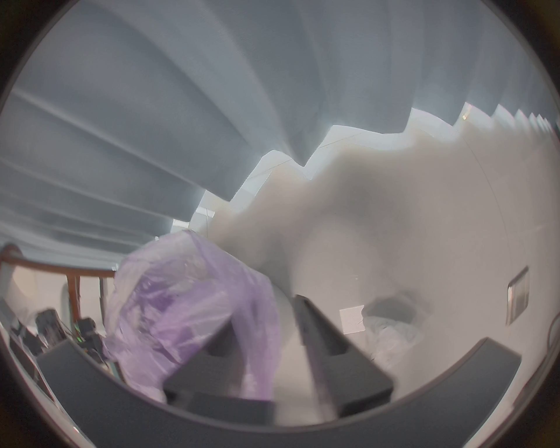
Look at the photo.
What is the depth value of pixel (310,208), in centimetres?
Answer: Maybe 32.8 cm.
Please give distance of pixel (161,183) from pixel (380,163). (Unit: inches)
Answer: The distance is about 20.7 in.
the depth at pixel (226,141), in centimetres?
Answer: Pixel (226,141) sits about 27.0 cm away.
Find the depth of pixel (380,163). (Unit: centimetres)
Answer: About 27.3 cm from the camera.
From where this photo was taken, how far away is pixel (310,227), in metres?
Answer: Around 0.320 m.
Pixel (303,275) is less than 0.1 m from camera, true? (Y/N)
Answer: N
